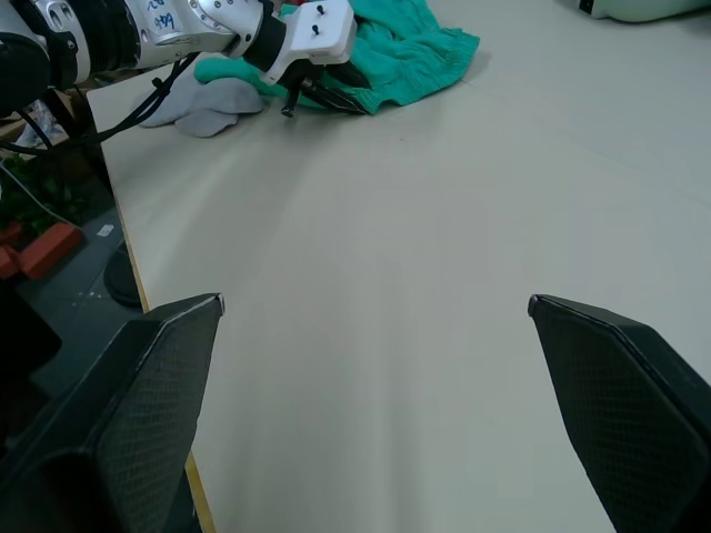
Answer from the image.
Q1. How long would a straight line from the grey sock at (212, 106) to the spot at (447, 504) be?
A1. about 47.2 cm

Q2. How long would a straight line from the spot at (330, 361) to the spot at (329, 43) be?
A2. about 27.3 cm

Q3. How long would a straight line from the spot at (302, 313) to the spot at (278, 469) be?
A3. about 10.1 cm

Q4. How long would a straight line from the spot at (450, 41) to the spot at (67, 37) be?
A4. about 37.3 cm

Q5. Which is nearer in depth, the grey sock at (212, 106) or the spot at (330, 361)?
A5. the spot at (330, 361)

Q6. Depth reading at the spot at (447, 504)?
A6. about 20.0 cm

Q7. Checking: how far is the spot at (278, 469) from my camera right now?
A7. about 22.9 cm

